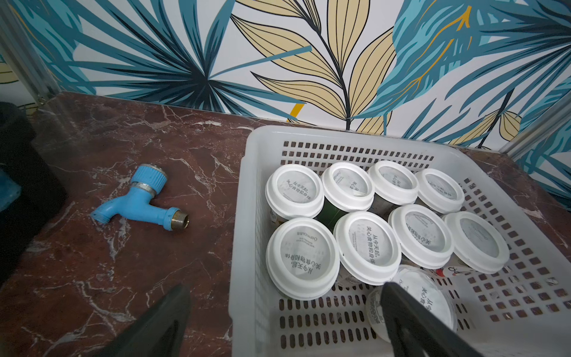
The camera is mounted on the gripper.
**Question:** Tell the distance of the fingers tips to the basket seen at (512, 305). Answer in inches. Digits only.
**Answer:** 12.8

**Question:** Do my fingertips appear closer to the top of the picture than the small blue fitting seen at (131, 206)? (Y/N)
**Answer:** N

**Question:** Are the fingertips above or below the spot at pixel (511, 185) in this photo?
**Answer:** below

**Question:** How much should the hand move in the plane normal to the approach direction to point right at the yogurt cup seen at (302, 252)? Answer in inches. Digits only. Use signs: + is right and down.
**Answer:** 0.7, 2.5

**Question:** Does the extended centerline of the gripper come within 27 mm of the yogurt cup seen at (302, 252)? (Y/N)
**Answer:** N

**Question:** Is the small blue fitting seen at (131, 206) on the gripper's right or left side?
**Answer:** left

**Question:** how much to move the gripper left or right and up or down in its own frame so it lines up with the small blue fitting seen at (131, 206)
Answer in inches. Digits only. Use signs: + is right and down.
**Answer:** -7.5, 2.2

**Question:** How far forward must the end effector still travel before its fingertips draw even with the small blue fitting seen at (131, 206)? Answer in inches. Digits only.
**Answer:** 5.7

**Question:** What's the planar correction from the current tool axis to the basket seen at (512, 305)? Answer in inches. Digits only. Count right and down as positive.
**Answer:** 10.8, 5.9

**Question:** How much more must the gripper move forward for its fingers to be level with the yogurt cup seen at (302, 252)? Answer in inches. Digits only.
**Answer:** 3.3

